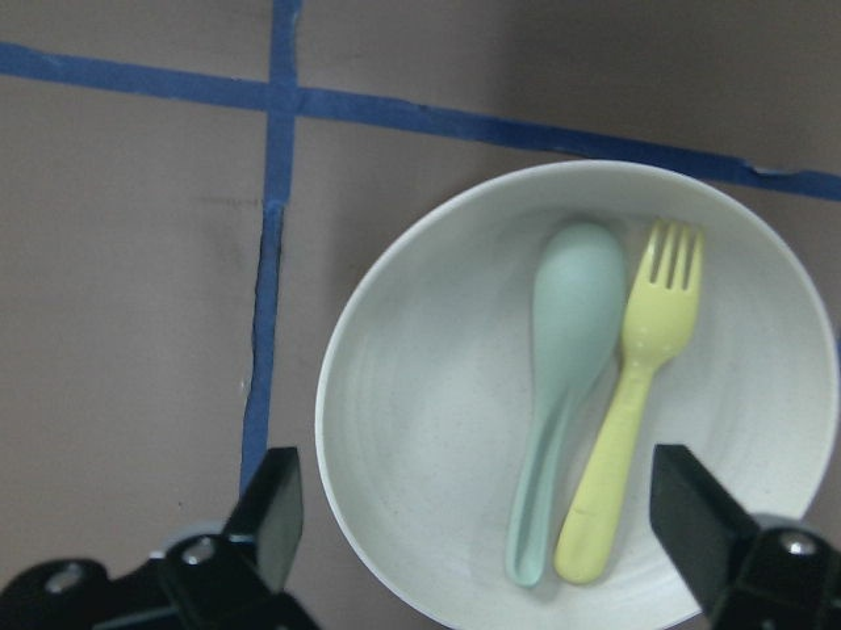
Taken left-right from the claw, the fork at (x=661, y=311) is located 7.2 cm to the right.
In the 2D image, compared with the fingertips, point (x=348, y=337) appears higher.
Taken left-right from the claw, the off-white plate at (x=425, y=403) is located 1.6 cm to the left.
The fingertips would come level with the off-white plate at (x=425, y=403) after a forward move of 9.5 cm.
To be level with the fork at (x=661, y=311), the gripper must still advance 7.7 cm.
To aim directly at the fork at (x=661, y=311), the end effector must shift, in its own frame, up.
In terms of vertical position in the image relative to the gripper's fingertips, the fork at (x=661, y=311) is further up.
